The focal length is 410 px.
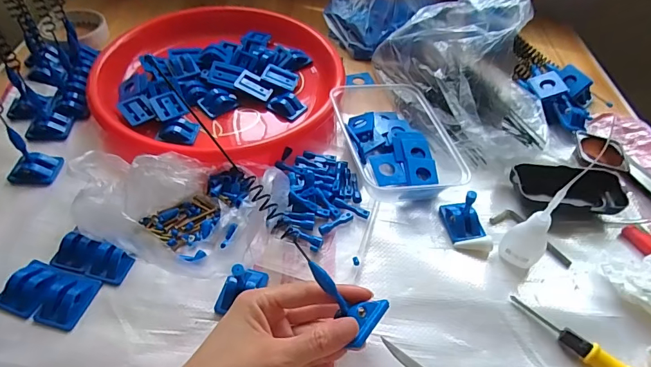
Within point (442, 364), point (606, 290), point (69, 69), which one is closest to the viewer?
point (442, 364)

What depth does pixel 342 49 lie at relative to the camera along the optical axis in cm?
62.0

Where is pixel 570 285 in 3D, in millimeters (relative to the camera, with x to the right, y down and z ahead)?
(225, 93, 377)

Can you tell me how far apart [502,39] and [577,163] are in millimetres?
164

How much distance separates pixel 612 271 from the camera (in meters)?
0.371

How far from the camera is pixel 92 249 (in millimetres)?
360

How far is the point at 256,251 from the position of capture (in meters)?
0.362

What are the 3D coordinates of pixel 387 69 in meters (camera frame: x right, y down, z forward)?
(0.084, -0.154, 0.554)

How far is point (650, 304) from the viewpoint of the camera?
0.345 meters

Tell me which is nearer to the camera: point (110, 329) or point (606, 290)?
point (110, 329)

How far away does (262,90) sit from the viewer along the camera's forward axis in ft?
1.706

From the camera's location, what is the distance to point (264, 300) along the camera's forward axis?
290 mm

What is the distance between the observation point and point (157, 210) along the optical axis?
15.68 inches

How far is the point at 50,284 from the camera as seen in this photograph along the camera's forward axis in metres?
0.338

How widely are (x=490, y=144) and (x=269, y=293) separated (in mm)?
292

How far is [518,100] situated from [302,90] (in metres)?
0.274

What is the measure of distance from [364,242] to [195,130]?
238 millimetres

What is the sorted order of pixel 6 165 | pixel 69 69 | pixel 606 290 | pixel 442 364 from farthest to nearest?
1. pixel 69 69
2. pixel 6 165
3. pixel 606 290
4. pixel 442 364

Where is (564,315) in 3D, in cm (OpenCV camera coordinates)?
(20.6, 11.4, 35.3)

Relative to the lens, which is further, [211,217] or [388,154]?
[388,154]

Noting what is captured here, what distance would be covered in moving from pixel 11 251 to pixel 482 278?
0.429 metres

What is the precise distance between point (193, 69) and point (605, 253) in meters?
0.500

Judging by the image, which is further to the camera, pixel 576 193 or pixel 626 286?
pixel 576 193
